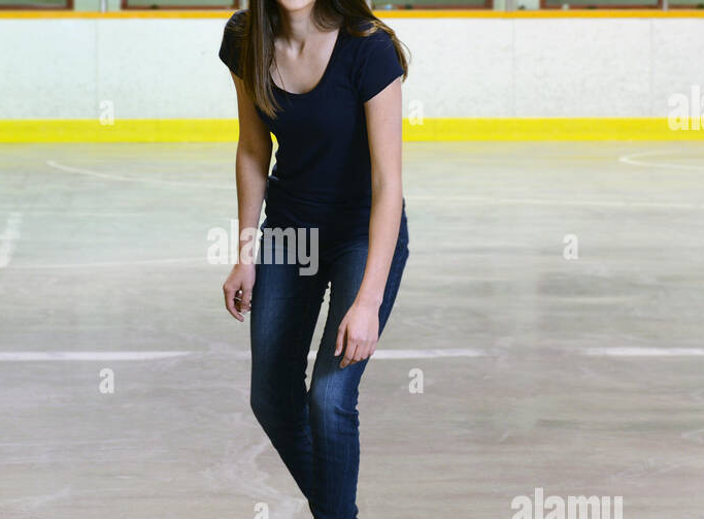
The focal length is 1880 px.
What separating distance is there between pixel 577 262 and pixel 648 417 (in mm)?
4664

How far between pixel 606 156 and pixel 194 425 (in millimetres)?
14372

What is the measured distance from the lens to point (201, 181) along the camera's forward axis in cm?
1738

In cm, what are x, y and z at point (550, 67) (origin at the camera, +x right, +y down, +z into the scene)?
(242, -234, 2313)

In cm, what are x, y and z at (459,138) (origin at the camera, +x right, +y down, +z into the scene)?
(131, -148, 2320)

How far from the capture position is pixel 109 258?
11.8m

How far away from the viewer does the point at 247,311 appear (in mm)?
4613

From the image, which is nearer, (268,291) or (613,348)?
(268,291)

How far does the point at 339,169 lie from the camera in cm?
427

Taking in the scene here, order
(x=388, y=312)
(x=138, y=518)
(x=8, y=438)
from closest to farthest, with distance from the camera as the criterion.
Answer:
(x=388, y=312), (x=138, y=518), (x=8, y=438)

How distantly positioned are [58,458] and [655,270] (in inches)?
227

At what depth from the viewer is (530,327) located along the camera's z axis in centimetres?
920

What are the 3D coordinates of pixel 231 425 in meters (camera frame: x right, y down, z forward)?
(-0.44, 0.61, 6.88)

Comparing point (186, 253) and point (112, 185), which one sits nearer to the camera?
point (186, 253)

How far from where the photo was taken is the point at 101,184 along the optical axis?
17.1 metres

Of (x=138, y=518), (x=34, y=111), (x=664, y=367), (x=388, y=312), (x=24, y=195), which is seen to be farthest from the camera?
(x=34, y=111)

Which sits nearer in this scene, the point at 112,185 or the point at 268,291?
the point at 268,291

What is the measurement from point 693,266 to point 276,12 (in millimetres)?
7598

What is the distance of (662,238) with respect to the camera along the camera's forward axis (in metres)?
13.0

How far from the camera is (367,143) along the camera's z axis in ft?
14.0

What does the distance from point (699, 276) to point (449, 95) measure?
1218 cm

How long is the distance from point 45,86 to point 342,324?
61.8 feet

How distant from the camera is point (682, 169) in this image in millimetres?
18916
